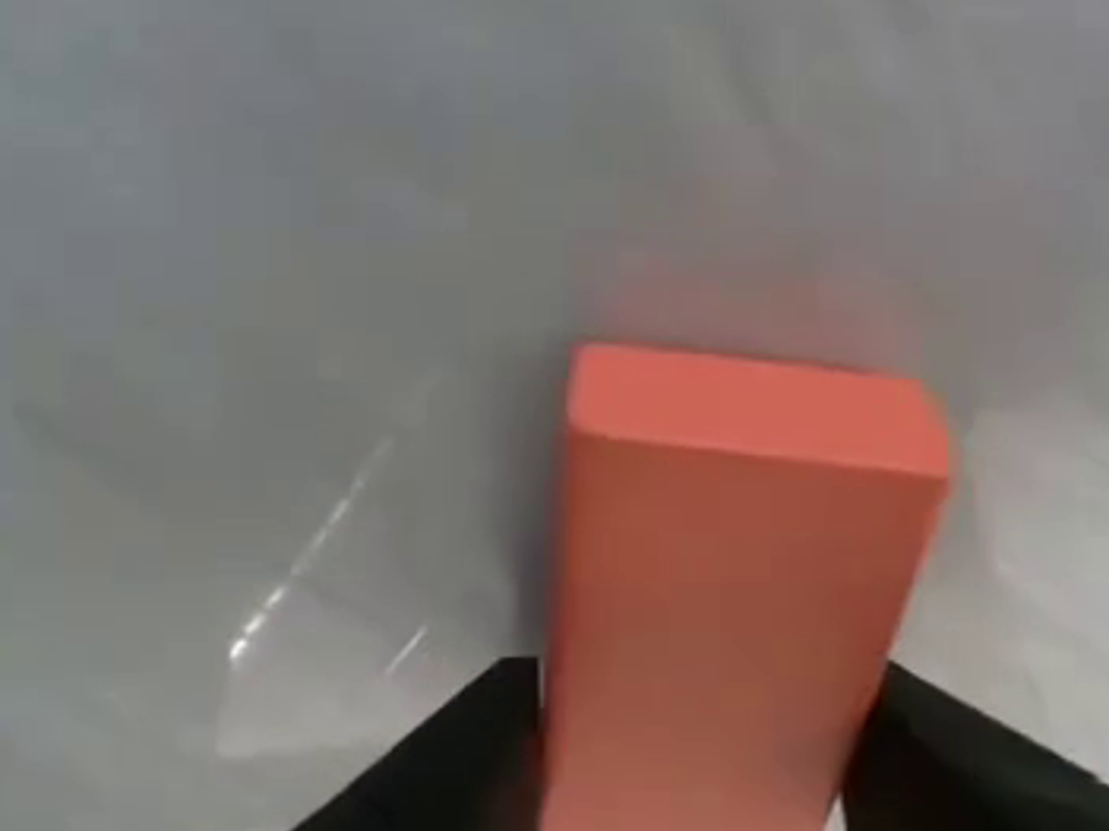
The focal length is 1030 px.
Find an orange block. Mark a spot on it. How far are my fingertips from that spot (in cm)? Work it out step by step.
Where the fingertips would meet: at (713, 719), depth ~ 10.9 cm
Orange block: at (756, 469), depth ~ 7.7 cm
Forward = object depth - fingertip depth = 7.7 - 10.9 = -3.2 cm
Right of the fingertips ~ 0.0 cm
Down from the fingertips ~ -2.4 cm
Total distance = sqrt(forward**2 + right**2 + down**2) = sqrt((-3.2)**2 + 0.0**2 + (-2.4)**2) = 4.0 cm
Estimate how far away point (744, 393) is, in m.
0.081
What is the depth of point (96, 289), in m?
0.086
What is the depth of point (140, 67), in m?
0.074
